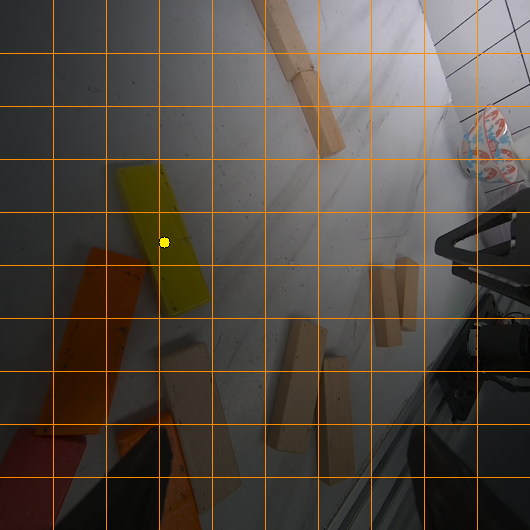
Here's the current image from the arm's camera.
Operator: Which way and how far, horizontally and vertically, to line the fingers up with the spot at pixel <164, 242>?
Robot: Left: 73 millimeters; up: 18 millimeters.
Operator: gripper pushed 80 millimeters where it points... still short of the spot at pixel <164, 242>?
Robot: Yes.
